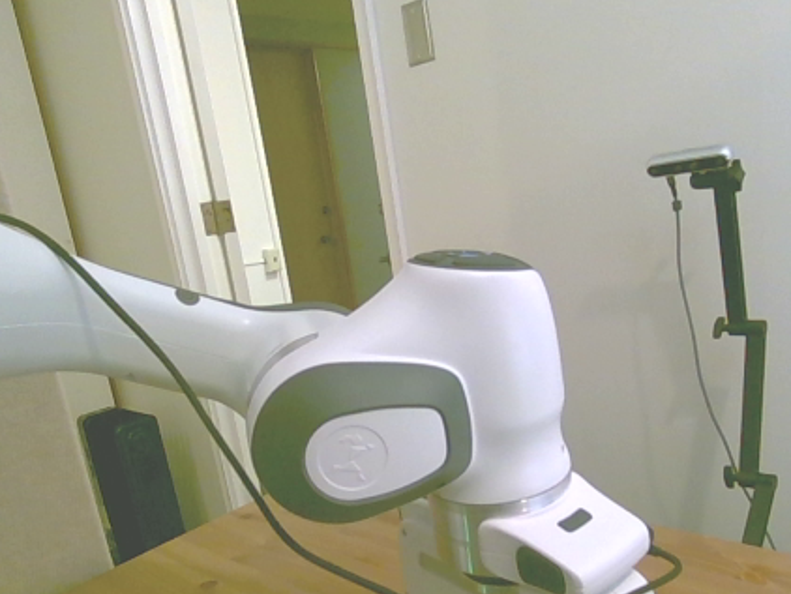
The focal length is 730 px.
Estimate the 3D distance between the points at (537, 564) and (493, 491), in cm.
4.4
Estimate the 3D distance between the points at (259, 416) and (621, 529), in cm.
20.0
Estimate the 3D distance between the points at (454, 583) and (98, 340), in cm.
26.3
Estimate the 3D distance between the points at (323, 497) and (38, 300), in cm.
17.5
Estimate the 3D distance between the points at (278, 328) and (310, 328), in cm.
3.9
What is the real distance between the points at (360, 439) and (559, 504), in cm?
12.6
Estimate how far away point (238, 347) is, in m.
0.451
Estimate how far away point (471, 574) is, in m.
0.438
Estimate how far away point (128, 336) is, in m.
0.421
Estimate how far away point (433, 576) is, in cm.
49.6
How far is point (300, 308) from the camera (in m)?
0.473
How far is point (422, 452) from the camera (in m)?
0.360
